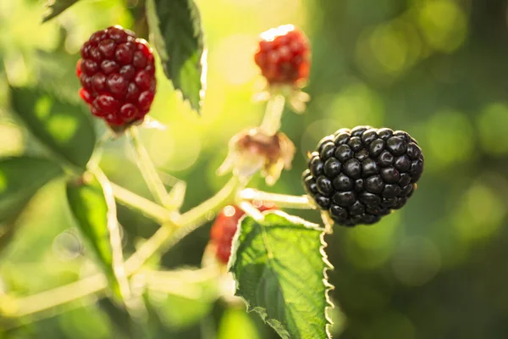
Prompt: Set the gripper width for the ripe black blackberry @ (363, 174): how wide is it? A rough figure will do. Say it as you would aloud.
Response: Two centimetres

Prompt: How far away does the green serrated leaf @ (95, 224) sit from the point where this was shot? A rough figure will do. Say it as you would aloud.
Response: Nineteen centimetres

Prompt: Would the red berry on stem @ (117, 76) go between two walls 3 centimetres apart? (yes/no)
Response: Yes

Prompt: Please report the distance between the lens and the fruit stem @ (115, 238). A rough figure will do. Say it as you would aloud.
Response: Twenty centimetres

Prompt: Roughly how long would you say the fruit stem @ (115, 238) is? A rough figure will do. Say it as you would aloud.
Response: Three centimetres

